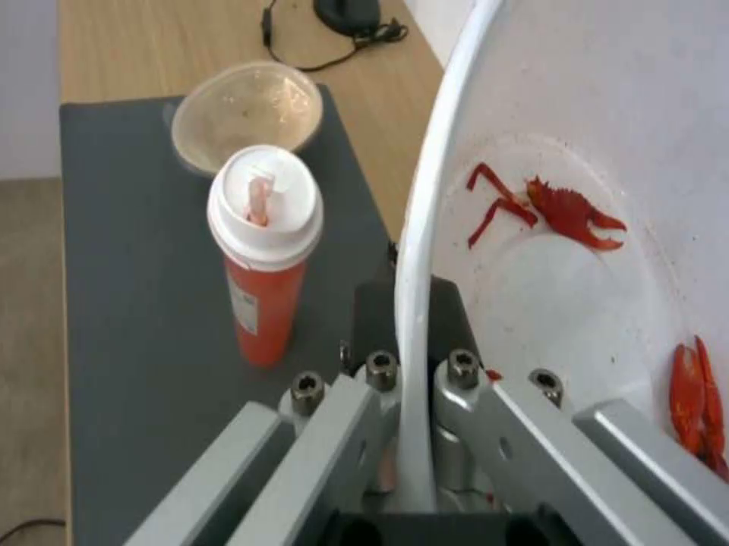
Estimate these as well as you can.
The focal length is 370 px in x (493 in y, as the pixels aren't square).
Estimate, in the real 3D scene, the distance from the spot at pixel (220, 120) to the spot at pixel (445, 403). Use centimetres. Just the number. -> 51.4
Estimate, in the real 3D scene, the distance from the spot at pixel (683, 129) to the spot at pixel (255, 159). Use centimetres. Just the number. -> 27.2
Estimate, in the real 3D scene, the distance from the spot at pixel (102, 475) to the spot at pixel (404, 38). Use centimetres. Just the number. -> 78.0
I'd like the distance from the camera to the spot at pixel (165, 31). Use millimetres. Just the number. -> 633
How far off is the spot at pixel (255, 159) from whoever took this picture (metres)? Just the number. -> 0.297
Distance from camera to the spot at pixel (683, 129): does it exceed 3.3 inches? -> Yes
